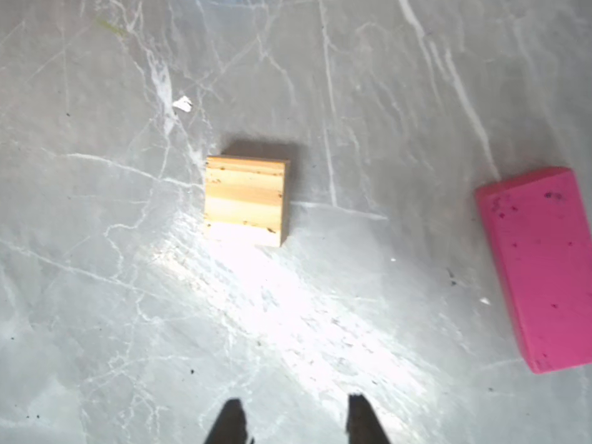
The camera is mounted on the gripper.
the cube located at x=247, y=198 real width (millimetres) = 32
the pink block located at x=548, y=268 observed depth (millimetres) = 137
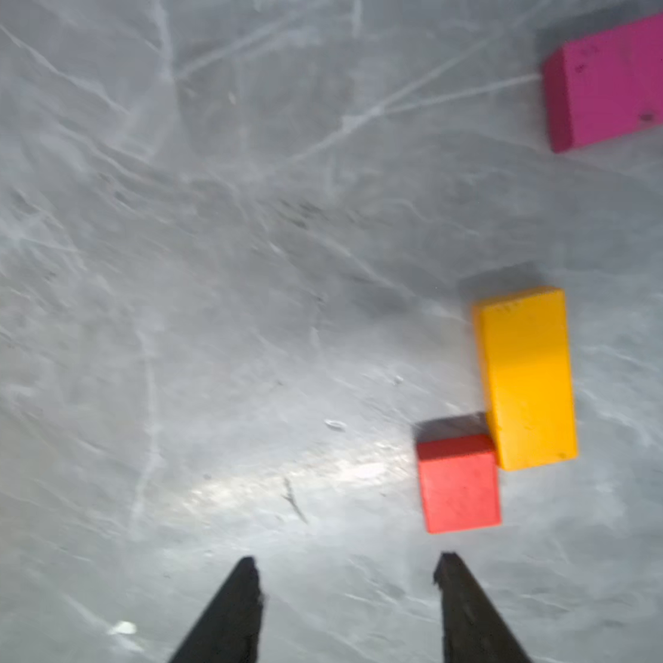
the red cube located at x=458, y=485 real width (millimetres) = 30
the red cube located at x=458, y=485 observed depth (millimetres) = 156
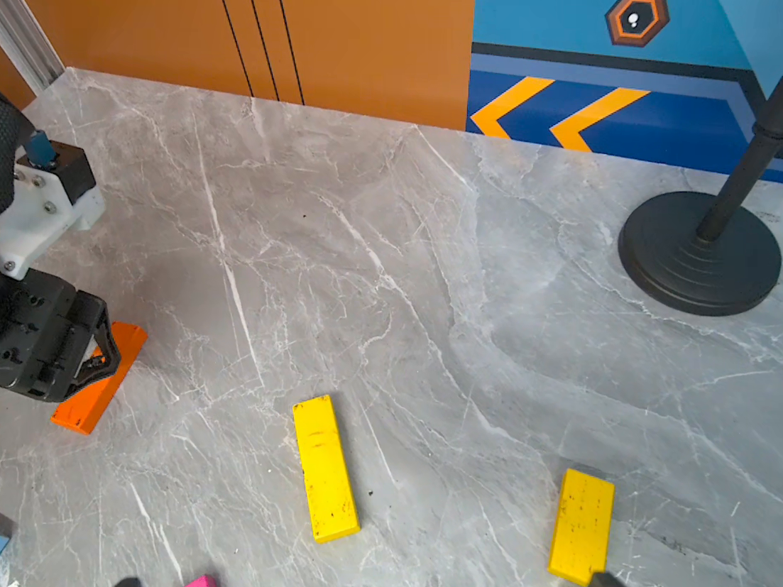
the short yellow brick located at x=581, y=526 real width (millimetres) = 32
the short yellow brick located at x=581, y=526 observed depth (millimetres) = 291
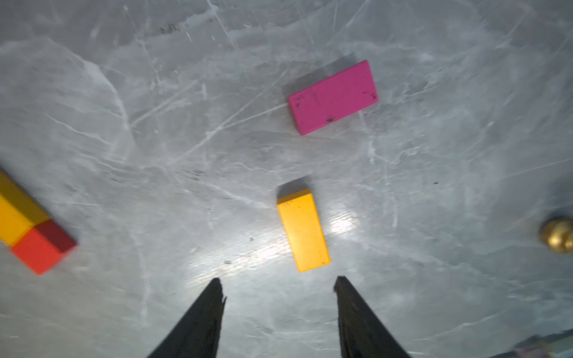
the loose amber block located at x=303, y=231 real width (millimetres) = 29
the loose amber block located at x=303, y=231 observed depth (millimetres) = 163
